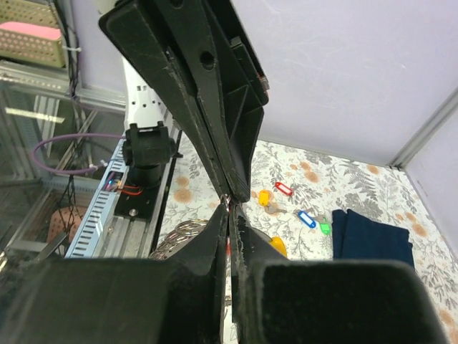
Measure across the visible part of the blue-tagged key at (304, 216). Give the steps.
Real size ~ 4.9 cm
Edge pixels: (298, 211), (315, 226)
Size in pixels = sqrt((315 - 298)**2 + (226 - 211)**2) = 23 px
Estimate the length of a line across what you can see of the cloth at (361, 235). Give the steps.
Real size ~ 17.1 cm
Edge pixels: (333, 233), (408, 240)
Size in pixels = sqrt((408 - 333)**2 + (240 - 233)**2) = 75 px
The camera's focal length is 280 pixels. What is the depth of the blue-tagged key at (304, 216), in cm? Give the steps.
Depth = focal length * real size / size in pixels = 280 * 4.9 / 23 = 59.7 cm
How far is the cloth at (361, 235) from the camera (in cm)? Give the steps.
Depth = focal length * real size / size in pixels = 280 * 17.1 / 75 = 63.8 cm
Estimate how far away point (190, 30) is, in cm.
14.4
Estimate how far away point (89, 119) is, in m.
0.716
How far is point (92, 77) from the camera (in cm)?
75.1
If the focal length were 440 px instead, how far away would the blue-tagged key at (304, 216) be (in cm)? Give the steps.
Depth = focal length * real size / size in pixels = 440 * 4.9 / 23 = 93.7 cm
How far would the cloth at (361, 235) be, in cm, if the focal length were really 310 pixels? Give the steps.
Depth = focal length * real size / size in pixels = 310 * 17.1 / 75 = 70.7 cm
